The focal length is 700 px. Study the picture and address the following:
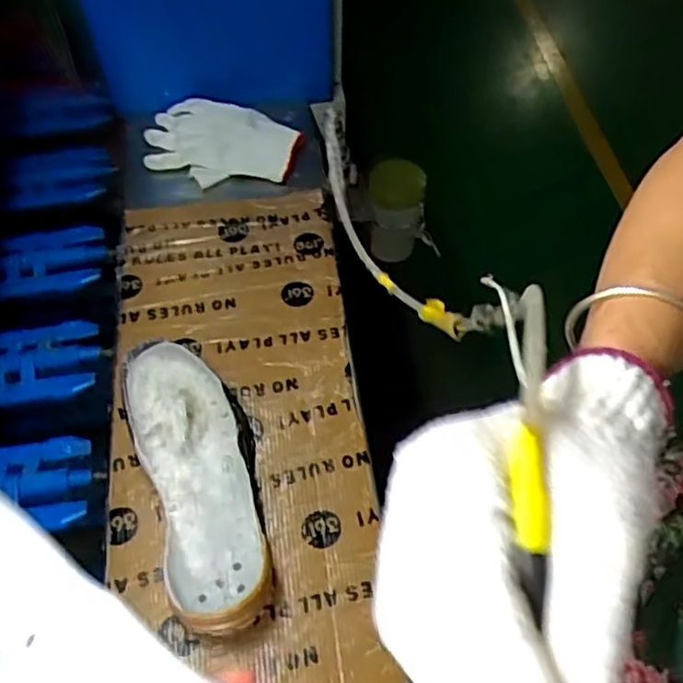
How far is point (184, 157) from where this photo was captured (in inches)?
33.94

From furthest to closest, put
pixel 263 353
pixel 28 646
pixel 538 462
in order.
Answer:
pixel 263 353
pixel 538 462
pixel 28 646

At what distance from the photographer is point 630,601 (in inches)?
8.18

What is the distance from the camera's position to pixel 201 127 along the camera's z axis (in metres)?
0.859

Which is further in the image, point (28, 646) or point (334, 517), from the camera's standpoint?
point (334, 517)

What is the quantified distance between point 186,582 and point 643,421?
404 mm

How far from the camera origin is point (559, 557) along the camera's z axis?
0.693ft

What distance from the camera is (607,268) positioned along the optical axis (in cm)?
34.5

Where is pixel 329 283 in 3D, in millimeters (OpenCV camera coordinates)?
(-12, -63, 752)

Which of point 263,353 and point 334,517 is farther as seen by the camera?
point 263,353

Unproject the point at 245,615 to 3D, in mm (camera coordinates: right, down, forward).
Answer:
(-70, 201, 509)

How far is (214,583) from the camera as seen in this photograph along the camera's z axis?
1.813 ft

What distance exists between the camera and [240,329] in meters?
0.719

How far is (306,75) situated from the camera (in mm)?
956

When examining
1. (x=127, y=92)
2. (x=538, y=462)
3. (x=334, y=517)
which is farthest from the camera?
(x=127, y=92)

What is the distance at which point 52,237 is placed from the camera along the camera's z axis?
0.840 m

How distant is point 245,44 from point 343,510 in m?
0.568

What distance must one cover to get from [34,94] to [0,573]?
948 mm

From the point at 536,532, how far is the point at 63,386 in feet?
2.054

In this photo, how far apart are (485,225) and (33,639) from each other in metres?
1.280

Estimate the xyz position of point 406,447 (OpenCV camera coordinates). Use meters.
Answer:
(0.023, 0.038, 0.249)

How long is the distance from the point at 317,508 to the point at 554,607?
41.9cm

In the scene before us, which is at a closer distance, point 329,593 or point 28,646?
point 28,646
